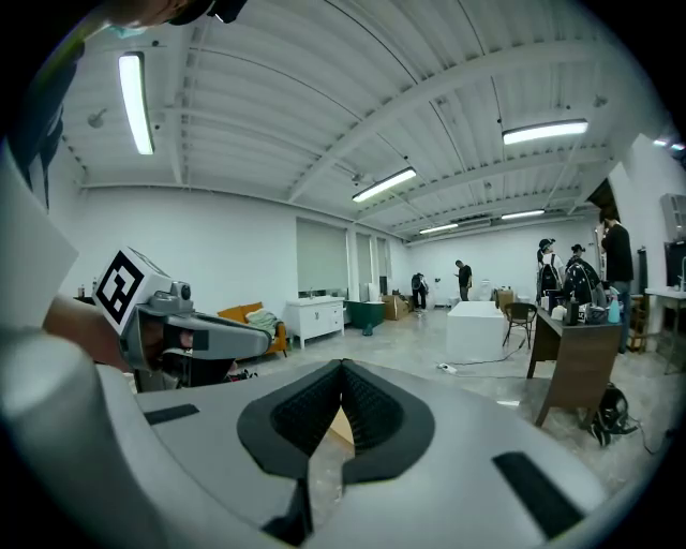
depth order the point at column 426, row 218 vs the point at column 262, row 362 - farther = the point at column 426, row 218
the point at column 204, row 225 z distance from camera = 6.7 ft
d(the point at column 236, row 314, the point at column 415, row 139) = 11.5 ft
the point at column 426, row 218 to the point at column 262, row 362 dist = 16.3 ft
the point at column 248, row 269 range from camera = 8.3 ft
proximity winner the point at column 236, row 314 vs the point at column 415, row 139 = the point at column 415, row 139
